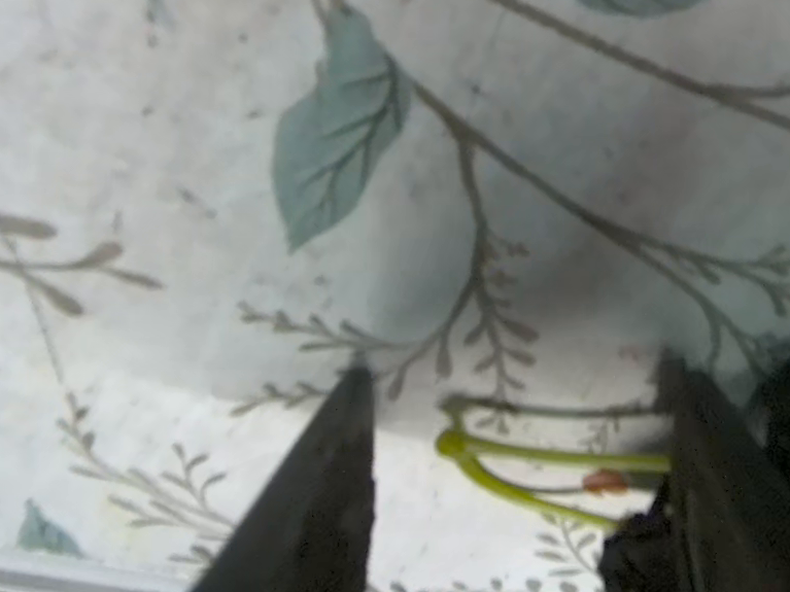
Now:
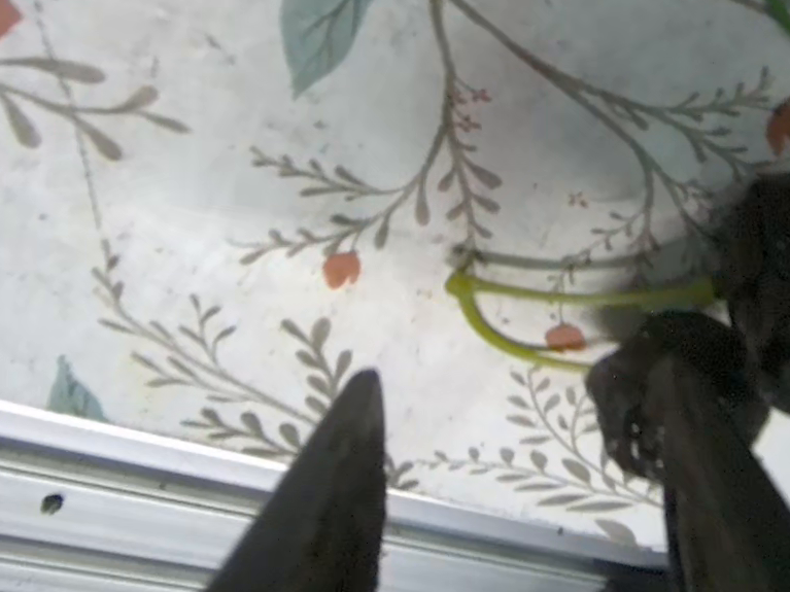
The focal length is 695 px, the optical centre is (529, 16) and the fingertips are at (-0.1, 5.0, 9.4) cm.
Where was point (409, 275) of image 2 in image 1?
[427, 426]
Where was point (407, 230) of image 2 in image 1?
[426, 382]
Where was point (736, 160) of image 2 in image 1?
out of view
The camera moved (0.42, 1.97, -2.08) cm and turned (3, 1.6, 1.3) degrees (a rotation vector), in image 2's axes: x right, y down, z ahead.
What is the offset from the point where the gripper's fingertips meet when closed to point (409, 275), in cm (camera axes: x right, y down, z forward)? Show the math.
Same point in image 1: (427, 426)
Lens distortion: small
Corrected for the turn = (427, 426) rotated by (-3, -1.6, -1.3) degrees = (413, 481)
Disparity in y = 481 − 275 = 206 px
Pixels from centre = 481 − 16 = 465 px
Depth = (focal length × move down − pixels from centre × move ahead) ÷ disparity = (695 × 1.97 − 465 × (-2.08)) ÷ 206 = (1369.15 − (-967.2)) ÷ 206 = 2336.35 ÷ 206 = 11.3 cm
Right of the camera ≈ -2.0 cm
Down from the camera ≈ 4.0 cm
From the fingertips = (right, down, depth) − fingertips = (-2.0, 4.0, 11.3) − (-0.1, 5.0, 9.4) = (-1.9, -1.0, 1.9) cm
Would closing now pinch that exact spot? no
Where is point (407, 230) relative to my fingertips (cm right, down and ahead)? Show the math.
Same point in image 1: (426, 382)
Lens distortion: small
Corrected for the turn = (426, 382) rotated by (-3, -1.6, -1.3) degrees = (412, 434)
Disparity in y = 434 − 230 = 204 px
Pixels from centre = 434 − 16 = 418 px
Depth = (focal length × move down − pixels from centre × move ahead) ÷ disparity = (695 × 1.97 − 418 × (-2.08)) ÷ 204 = (1369.15 − (-869.44)) ÷ 204 = 2238.59 ÷ 204 = 11.0 cm
Right of the camera ≈ -1.9 cm
Down from the camera ≈ 3.2 cm
From the fingertips = (right, down, depth) − fingertips = (-1.9, 3.2, 11.0) − (-0.1, 5.0, 9.4) = (-1.8, -1.8, 1.6) cm
Would closing now pinch that exact spot? no
